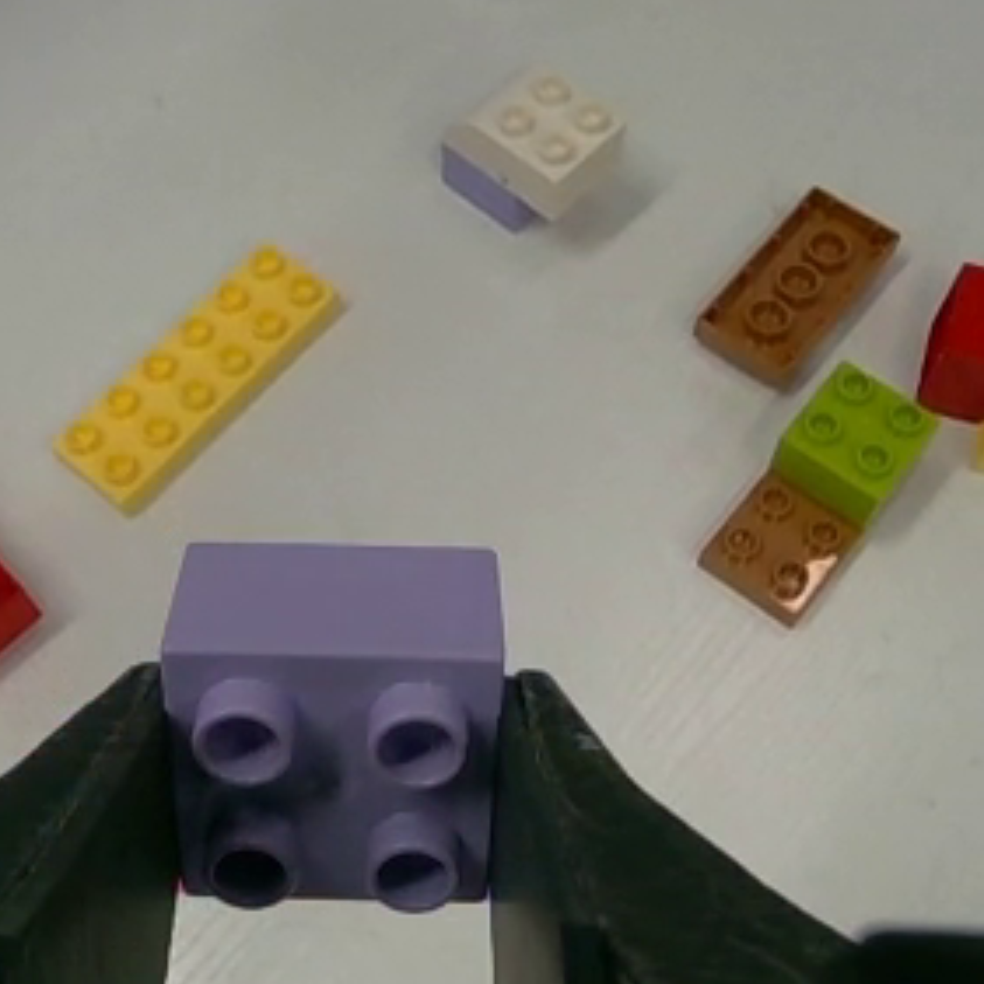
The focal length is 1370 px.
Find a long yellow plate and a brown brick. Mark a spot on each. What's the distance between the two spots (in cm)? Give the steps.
Long yellow plate: pixel (197, 372), depth ≈ 41.4 cm
Brown brick: pixel (800, 281), depth ≈ 41.7 cm
Offset across the image ≈ 18.5 cm
Depth offset = 41.7 - 41.4 = 0.3 cm
Total distance = sqrt(offset across the image^2 + depth offset^2) = sqrt(18.5^2 + 0.3^2) = 18.5 cm
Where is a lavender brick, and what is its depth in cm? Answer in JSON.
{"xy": [327, 649], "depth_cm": 12.2}
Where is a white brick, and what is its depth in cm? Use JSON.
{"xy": [537, 145], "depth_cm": 40.5}
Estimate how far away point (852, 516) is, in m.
0.374
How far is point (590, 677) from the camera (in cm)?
37.5
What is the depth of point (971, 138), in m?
0.441
